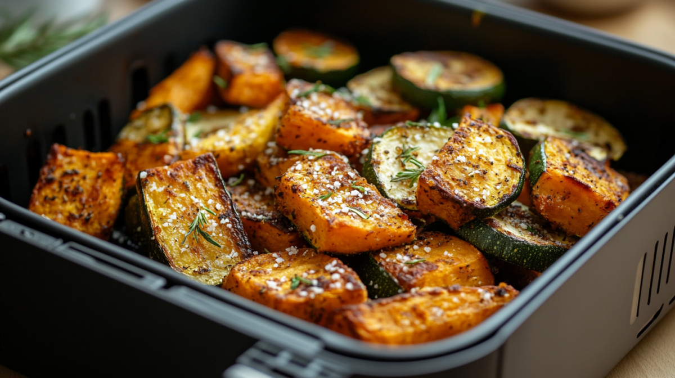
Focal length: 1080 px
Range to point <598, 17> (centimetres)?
58.5 centimetres

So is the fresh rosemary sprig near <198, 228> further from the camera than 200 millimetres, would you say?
Yes

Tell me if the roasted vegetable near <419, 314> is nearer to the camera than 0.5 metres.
Yes

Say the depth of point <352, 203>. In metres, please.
0.357 metres

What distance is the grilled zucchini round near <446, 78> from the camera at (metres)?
0.457 metres

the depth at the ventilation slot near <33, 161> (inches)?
16.4 inches

